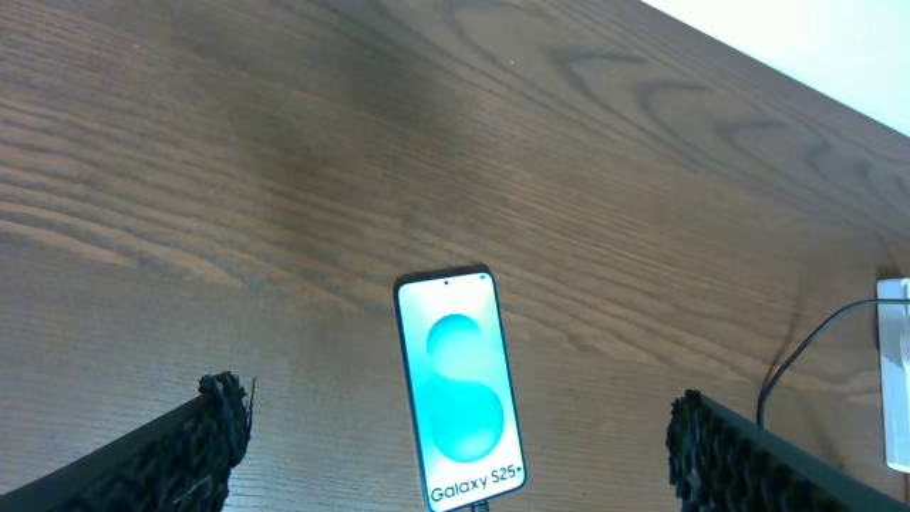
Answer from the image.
The distance separating the phone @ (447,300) from the fingertips is 23cm.
